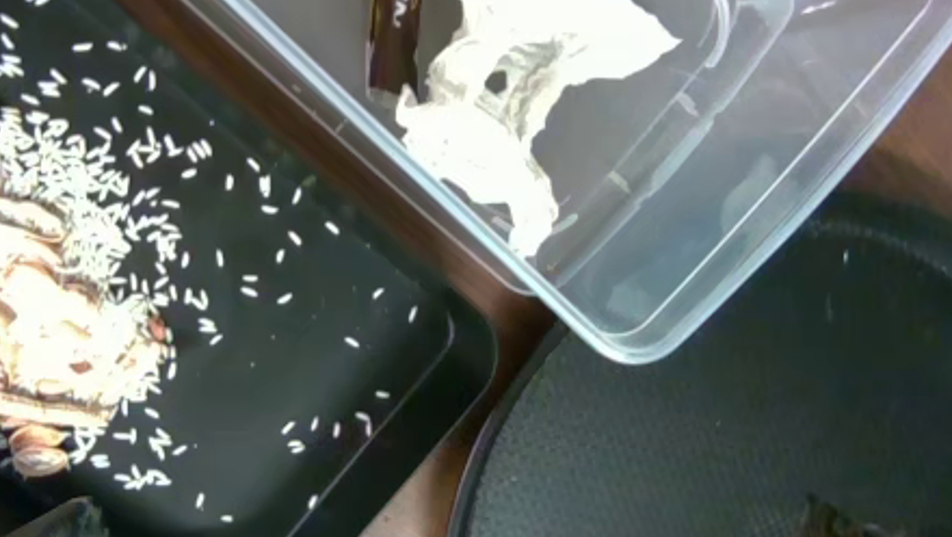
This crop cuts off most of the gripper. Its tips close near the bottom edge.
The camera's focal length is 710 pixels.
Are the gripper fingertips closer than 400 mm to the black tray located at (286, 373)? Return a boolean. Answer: True
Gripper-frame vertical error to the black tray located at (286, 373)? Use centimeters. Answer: down by 9.5
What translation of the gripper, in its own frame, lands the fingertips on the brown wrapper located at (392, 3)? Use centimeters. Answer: left by 2.4, up by 5.3, forward by 19.9
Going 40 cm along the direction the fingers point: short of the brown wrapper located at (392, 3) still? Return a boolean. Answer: False
